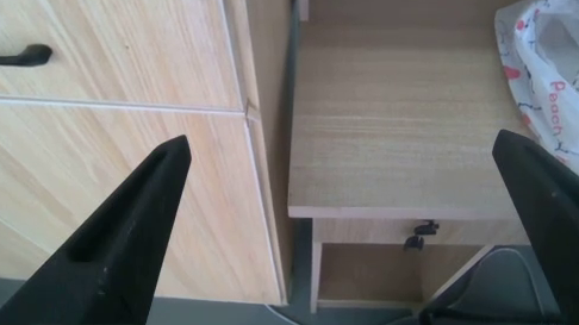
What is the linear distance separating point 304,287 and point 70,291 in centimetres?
105.3

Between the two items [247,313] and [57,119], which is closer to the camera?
[57,119]

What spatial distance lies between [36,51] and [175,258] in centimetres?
49.7

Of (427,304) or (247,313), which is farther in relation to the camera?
(247,313)

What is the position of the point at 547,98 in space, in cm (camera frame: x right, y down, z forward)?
(28.7, -7.2, 43.5)

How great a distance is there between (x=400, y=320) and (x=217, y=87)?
2.940ft

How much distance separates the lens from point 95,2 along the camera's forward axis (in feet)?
0.934

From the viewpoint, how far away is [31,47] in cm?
32.4

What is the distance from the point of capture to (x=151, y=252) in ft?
0.336

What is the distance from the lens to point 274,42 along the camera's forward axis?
1.499 feet

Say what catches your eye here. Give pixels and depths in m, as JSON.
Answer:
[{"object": "bag", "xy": [554, 97], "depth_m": 0.425}]

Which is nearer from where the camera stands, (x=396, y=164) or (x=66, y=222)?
(x=396, y=164)

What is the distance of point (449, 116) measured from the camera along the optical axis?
1.654ft

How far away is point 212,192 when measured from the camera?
507 mm

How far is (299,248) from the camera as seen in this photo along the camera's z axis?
107.5cm

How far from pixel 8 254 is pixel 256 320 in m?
0.576

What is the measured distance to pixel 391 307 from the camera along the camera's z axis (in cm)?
102.7

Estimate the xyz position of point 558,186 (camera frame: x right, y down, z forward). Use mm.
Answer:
(70, 6, 101)
